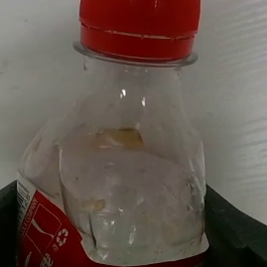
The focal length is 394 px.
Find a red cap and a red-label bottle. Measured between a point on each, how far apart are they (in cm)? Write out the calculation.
Red cap: pixel (139, 14), depth ≈ 9.3 cm
Red-label bottle: pixel (114, 143), depth ≈ 10.2 cm
Offset across the image ≈ 3.1 cm
Depth offset = 10.2 - 9.3 = 0.9 cm
Distance = √(offset across the image² + depth offset²) = √(3.1² + 0.9²) = 3.2 cm
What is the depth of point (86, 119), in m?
0.11
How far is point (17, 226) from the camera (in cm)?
12.3
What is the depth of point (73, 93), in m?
0.14
